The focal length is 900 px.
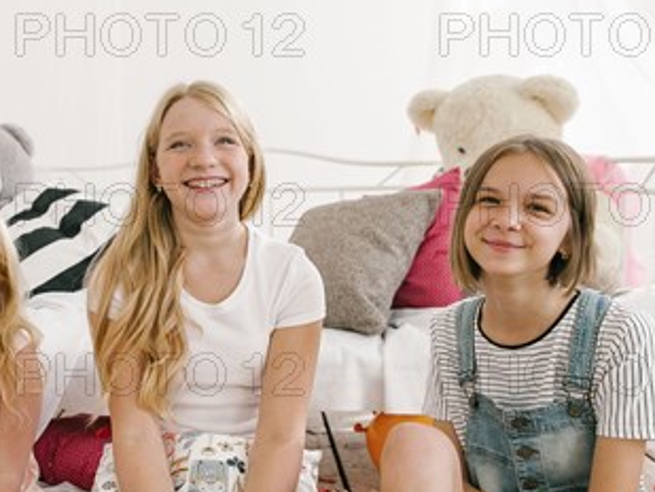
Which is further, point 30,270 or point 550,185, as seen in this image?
point 30,270

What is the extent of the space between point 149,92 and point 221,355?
1.30 m

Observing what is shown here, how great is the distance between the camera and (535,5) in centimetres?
234

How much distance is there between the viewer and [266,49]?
2.39 meters

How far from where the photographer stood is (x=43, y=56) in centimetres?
229

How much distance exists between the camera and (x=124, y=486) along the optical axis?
3.56 ft

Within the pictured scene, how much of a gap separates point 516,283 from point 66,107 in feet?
5.13

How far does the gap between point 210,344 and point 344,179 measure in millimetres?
1370

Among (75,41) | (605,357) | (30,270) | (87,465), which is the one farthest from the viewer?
(75,41)

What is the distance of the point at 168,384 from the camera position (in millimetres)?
1165

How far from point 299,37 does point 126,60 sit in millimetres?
463

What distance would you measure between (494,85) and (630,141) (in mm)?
527

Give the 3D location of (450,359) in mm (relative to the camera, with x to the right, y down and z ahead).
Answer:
(151, 142, 1143)

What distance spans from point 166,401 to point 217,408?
8cm

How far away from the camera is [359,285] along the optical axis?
1671mm

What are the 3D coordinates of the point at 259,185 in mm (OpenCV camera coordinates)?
(-98, -86, 1281)

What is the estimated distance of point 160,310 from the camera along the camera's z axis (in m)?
1.16

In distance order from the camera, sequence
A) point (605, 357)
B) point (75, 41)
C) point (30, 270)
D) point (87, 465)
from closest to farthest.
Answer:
point (605, 357), point (87, 465), point (30, 270), point (75, 41)

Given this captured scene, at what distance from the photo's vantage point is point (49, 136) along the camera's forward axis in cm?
232

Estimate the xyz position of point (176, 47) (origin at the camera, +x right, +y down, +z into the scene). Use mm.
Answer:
(-394, -518, 2326)

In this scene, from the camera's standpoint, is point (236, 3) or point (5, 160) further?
point (236, 3)

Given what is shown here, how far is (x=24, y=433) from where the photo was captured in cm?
123
